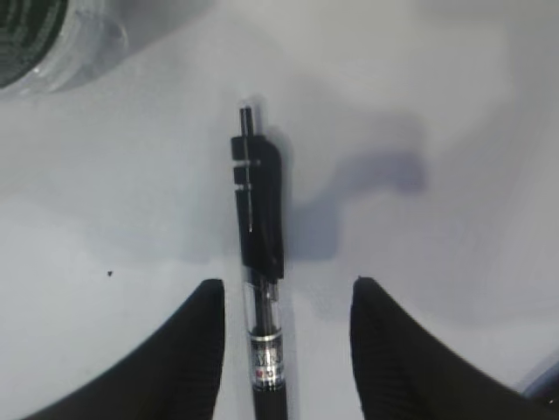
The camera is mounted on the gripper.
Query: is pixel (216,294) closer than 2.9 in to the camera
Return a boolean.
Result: False
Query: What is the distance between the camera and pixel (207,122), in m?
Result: I'd estimate 0.145 m.
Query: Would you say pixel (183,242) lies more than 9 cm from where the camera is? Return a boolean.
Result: True
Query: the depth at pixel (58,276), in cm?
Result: Pixel (58,276) sits about 15.1 cm away.
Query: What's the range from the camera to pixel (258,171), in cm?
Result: The depth is 13.9 cm.
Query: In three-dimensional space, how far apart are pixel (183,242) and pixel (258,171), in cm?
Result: Roughly 3.7 cm.
